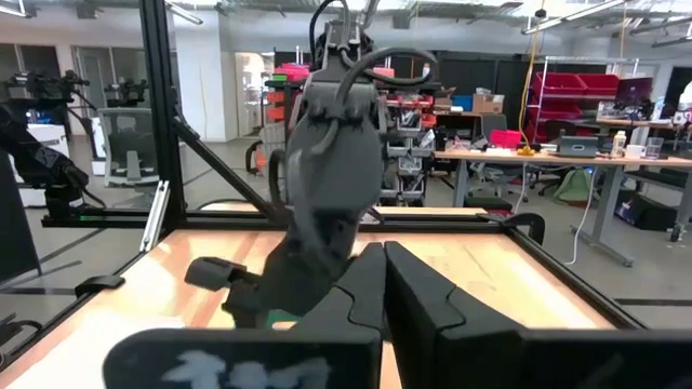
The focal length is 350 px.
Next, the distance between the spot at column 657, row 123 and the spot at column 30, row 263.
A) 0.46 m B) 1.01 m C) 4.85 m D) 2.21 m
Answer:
C
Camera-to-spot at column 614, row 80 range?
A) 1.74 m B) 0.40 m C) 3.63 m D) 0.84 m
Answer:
C
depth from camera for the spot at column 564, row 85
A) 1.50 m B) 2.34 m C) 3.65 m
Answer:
C
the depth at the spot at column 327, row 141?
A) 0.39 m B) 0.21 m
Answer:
B
